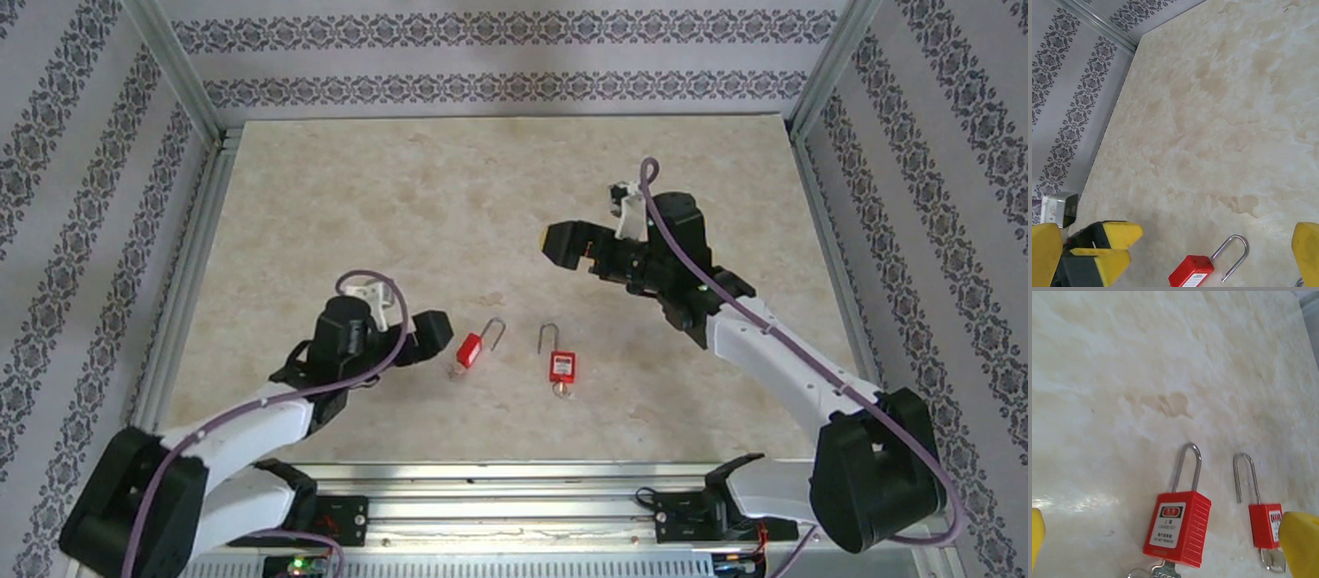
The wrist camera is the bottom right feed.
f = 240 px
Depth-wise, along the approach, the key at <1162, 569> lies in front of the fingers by 30 millimeters.
